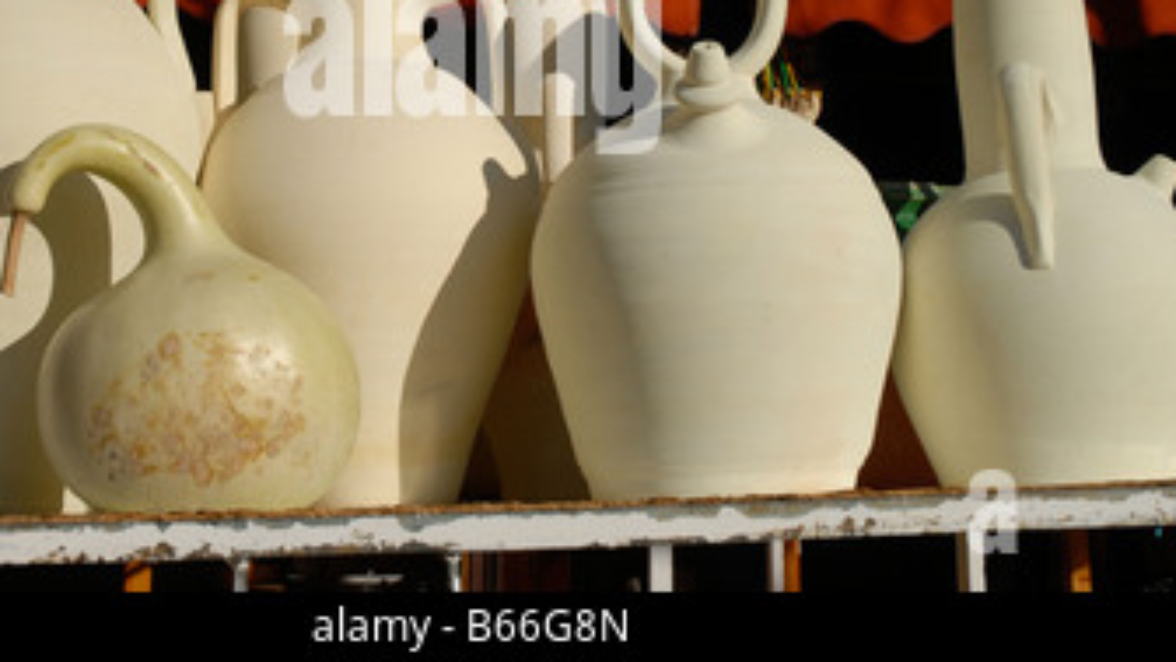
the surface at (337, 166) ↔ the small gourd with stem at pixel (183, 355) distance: 0.19 m
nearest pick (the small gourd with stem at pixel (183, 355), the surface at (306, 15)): the small gourd with stem at pixel (183, 355)
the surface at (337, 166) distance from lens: 1.35 m
